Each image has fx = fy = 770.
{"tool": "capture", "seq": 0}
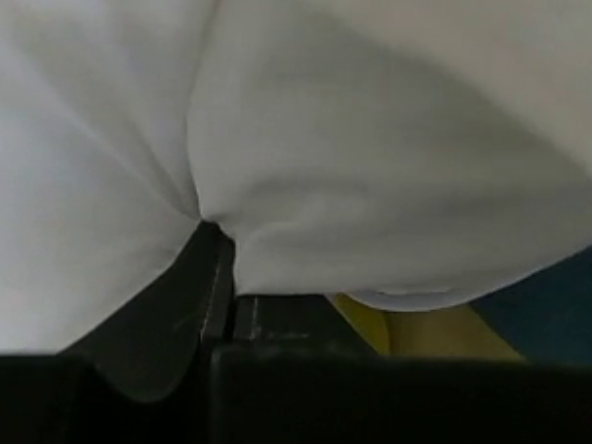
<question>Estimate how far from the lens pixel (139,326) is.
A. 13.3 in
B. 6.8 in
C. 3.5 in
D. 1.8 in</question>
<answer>C</answer>
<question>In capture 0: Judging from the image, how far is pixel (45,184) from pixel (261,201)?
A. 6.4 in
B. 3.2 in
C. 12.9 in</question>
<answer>B</answer>
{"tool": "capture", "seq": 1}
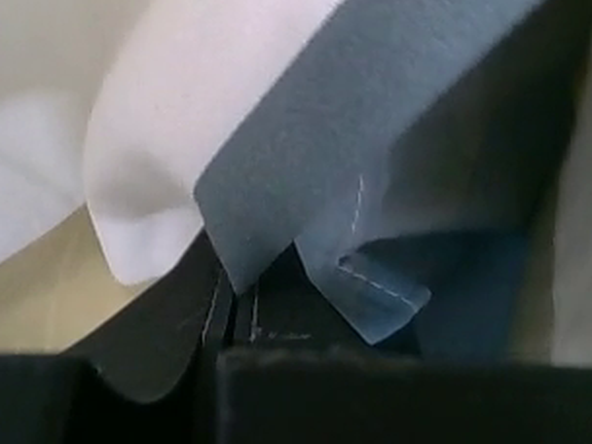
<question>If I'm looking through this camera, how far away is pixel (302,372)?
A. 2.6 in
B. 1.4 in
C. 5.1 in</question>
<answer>B</answer>
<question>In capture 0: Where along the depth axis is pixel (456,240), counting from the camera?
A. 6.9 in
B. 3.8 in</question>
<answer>A</answer>
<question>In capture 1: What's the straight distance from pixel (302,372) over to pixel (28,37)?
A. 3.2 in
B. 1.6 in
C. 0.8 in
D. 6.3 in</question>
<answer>D</answer>
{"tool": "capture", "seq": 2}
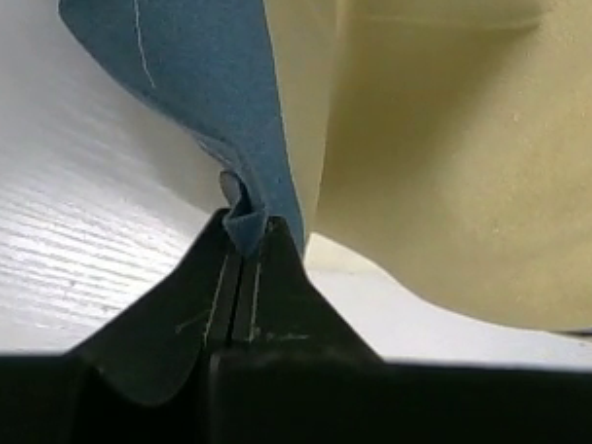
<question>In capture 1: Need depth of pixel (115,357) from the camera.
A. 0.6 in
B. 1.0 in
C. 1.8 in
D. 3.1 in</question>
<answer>D</answer>
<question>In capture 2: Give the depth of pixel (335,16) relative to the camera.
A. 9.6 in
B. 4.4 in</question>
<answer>A</answer>
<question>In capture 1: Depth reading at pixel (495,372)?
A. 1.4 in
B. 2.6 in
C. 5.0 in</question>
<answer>A</answer>
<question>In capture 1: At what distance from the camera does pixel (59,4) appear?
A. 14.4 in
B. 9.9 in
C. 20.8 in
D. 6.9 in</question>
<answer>D</answer>
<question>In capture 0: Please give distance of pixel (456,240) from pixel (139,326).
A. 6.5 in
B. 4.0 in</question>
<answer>B</answer>
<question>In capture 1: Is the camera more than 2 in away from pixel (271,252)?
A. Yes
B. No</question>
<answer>A</answer>
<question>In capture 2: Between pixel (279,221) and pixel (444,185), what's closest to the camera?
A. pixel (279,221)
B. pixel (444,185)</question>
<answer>A</answer>
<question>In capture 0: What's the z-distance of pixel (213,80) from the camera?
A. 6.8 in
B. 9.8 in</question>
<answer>A</answer>
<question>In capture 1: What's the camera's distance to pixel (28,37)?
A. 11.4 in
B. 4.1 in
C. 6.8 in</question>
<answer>C</answer>
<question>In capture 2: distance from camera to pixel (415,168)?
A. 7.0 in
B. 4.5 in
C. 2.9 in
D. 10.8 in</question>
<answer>D</answer>
